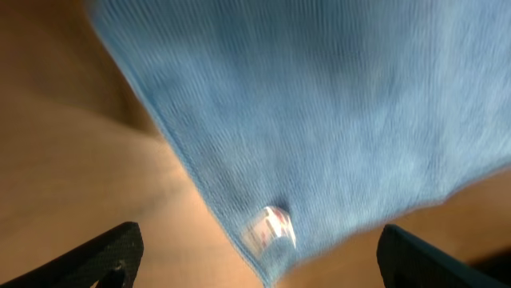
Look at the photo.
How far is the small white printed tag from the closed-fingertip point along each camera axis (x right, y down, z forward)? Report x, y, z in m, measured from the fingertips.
(0.009, 0.018, 0.068)
